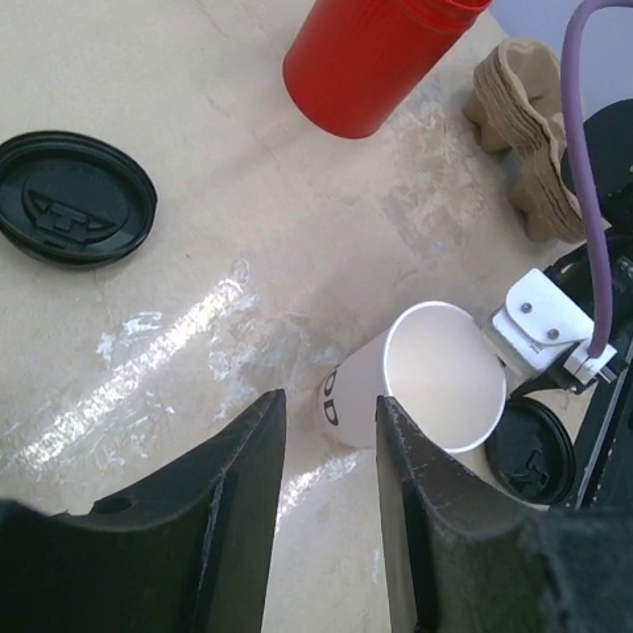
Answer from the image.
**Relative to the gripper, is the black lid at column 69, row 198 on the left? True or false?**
True

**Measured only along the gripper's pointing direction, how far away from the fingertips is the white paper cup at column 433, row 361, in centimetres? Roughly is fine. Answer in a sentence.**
Along the tool axis, the white paper cup at column 433, row 361 sits beyond the tool tip by 13 cm.

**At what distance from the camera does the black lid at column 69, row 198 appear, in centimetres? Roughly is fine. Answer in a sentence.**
The distance between the lens and the black lid at column 69, row 198 is 32 cm.

